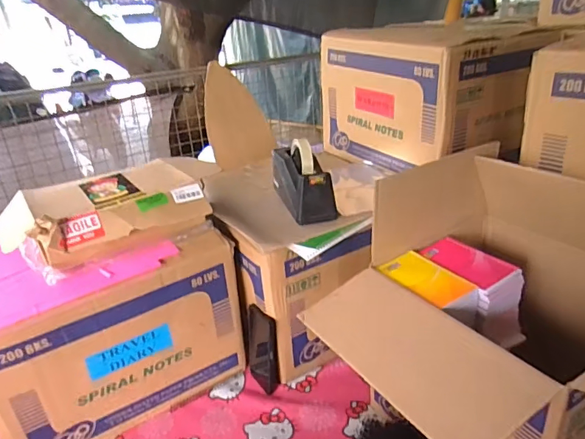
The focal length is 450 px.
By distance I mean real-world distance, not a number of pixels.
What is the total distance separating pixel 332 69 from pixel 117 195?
589 millimetres

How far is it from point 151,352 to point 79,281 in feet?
0.58

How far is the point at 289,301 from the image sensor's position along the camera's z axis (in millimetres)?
807

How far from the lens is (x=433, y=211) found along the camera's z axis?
734 mm

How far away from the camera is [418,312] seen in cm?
57.5

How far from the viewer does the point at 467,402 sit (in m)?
0.47

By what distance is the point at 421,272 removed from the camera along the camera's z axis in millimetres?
664

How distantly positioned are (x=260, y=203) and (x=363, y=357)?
0.49 meters

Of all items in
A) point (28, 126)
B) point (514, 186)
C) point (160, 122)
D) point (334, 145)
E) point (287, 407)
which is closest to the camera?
point (514, 186)

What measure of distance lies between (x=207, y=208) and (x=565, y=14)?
2.757ft

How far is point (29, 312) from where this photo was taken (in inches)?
24.92

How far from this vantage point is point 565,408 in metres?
0.47

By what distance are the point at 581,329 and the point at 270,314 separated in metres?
0.51

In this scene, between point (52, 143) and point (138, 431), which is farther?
point (52, 143)

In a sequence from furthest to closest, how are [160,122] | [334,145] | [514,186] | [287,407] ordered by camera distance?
[160,122]
[334,145]
[287,407]
[514,186]

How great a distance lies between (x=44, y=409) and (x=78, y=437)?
0.299 feet

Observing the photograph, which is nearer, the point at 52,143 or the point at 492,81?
the point at 492,81

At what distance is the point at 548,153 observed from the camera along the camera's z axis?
686 mm

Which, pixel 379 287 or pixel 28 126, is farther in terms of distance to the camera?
pixel 28 126

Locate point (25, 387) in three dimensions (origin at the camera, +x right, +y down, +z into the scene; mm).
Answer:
(-395, 248, 667)

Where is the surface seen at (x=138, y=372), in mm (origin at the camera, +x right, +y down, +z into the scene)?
(-262, 260, 764)

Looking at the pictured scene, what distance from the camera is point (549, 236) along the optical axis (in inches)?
28.46

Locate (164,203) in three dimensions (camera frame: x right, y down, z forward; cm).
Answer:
(-21.1, -2.7, 74.3)
